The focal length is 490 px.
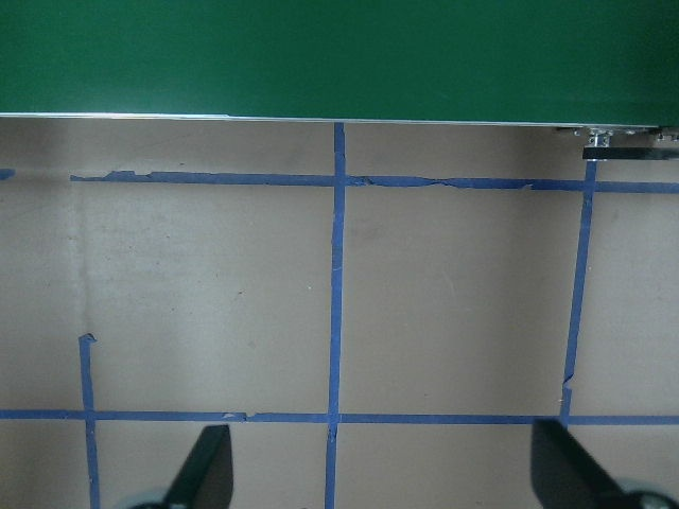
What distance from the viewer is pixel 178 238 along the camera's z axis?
1.528ft

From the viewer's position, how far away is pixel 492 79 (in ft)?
1.253

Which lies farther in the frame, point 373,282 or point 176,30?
point 373,282

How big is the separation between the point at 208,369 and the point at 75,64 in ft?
0.960

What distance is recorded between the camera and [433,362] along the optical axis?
19.42 inches

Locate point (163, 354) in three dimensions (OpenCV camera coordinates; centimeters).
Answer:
(-17.8, 10.0, 48.5)

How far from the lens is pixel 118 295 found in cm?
47.3

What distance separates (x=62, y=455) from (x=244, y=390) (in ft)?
0.658

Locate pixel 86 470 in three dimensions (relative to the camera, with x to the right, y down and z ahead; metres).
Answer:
(-0.265, 0.223, 0.503)

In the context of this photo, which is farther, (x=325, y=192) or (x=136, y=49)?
(x=325, y=192)

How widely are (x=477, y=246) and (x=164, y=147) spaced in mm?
309

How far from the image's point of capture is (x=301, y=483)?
511mm

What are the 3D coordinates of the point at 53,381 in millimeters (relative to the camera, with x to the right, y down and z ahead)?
(-288, 127, 486)

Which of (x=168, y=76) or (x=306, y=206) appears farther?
(x=306, y=206)

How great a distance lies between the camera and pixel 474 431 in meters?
0.507

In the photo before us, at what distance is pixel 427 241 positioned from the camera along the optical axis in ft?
1.551

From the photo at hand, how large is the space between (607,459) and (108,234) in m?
0.556

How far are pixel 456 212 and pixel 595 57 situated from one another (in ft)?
0.553

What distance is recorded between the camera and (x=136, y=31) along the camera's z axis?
0.364 meters

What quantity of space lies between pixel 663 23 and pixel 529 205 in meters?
0.176

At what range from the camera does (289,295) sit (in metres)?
0.478
